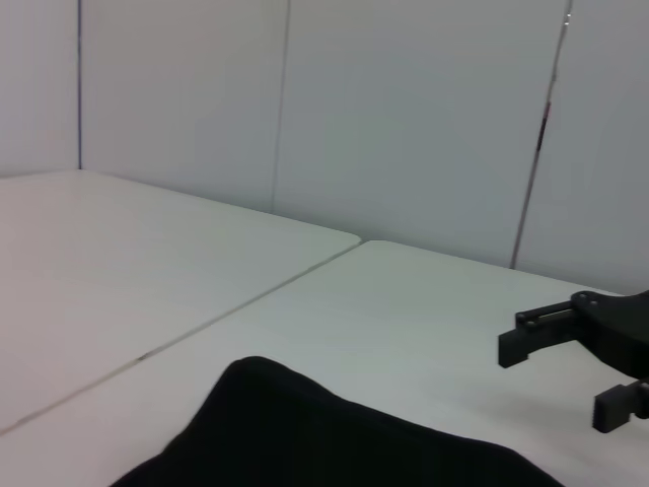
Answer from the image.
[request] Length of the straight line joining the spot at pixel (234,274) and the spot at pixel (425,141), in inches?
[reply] 14.0 inches
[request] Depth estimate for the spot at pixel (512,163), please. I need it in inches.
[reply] 33.4 inches
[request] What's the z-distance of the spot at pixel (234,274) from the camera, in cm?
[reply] 71.5 centimeters
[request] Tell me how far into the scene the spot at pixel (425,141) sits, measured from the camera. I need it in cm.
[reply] 88.8 centimeters
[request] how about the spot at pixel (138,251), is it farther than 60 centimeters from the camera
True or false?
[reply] true
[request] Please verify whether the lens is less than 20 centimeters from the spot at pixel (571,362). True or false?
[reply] false
